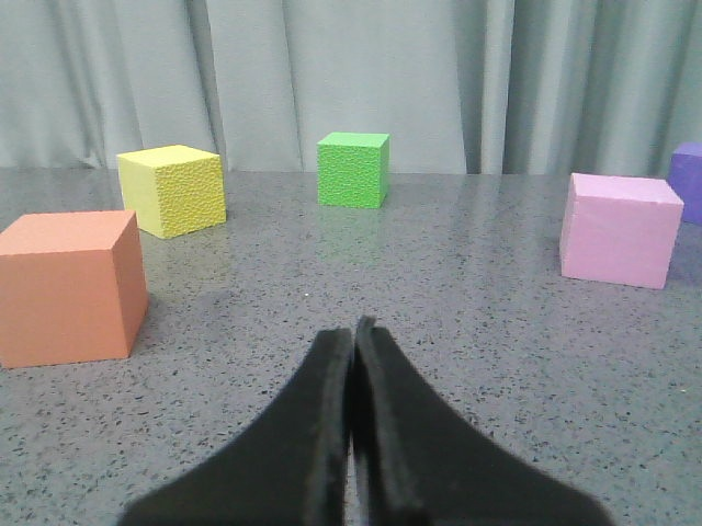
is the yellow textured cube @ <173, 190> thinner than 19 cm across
yes
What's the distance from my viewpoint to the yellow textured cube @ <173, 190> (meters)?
0.430 m
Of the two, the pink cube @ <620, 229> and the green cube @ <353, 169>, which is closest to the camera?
the pink cube
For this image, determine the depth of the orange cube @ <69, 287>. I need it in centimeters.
26.2 cm
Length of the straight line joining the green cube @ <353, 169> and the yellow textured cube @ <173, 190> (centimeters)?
16.3 cm
